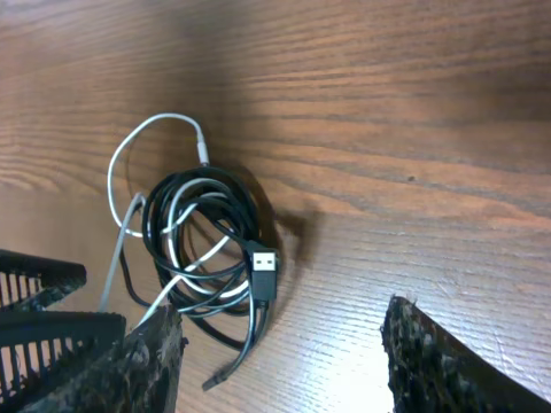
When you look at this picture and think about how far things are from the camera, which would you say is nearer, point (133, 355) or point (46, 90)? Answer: point (133, 355)
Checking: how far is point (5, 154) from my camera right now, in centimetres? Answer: 47.9
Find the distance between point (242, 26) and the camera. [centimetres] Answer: 27.4
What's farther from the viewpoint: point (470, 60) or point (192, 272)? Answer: point (192, 272)
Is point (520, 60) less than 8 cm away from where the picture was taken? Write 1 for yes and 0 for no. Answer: 0
